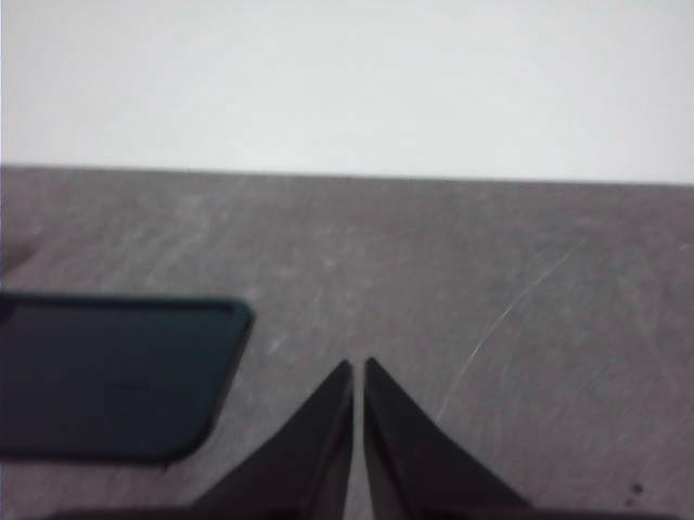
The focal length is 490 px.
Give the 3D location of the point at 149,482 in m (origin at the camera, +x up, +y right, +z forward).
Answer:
(-0.121, -0.111, 0.265)

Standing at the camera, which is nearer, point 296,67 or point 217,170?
point 296,67

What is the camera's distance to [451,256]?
1.643ft

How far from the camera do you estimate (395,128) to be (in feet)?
2.21

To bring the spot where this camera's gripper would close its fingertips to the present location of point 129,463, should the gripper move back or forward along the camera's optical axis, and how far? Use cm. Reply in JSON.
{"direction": "forward", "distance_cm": 15.1}

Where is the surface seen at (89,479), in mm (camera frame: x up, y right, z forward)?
(-120, -144, 265)

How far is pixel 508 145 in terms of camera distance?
0.68 m

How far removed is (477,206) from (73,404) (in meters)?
0.48

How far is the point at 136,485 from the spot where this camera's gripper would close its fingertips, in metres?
0.20

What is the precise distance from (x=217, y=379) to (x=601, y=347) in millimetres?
284

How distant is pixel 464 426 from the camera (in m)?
0.30

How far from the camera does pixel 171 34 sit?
2.087 ft

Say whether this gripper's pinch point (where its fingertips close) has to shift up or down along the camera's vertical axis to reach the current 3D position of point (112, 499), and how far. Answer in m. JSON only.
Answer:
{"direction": "down", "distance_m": 0.096}

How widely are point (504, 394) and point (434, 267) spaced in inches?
6.95

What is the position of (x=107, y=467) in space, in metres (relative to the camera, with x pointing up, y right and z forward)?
(-0.116, -0.138, 0.273)

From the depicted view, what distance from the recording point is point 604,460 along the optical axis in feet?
0.92

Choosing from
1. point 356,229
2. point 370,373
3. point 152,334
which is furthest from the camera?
point 356,229

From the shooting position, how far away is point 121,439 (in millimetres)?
285

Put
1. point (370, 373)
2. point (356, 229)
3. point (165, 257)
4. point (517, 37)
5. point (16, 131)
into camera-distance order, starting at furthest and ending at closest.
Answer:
point (16, 131), point (517, 37), point (356, 229), point (165, 257), point (370, 373)

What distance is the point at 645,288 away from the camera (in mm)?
451

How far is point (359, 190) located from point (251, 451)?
442mm

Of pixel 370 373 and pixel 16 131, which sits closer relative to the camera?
pixel 370 373

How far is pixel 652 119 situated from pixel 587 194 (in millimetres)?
127

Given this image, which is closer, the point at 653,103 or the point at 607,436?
the point at 607,436

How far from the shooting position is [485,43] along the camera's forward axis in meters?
0.62

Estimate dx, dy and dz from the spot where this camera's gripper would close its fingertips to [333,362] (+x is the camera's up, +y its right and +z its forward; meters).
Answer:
(-0.046, -0.017, 0.230)

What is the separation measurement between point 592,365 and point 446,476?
0.33 metres
